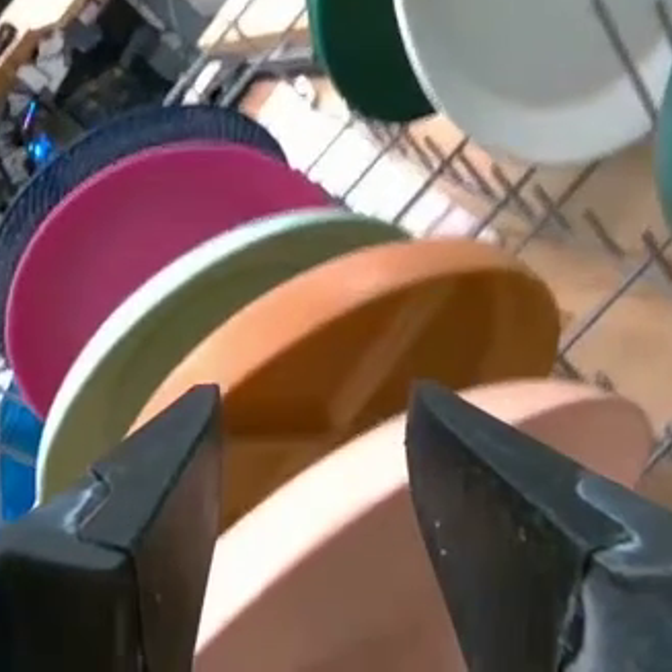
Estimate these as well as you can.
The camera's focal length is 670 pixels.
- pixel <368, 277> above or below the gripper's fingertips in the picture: Above.
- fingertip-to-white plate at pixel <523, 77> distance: 261 mm.
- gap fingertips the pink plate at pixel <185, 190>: 237 mm.
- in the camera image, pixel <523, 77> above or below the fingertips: Above.
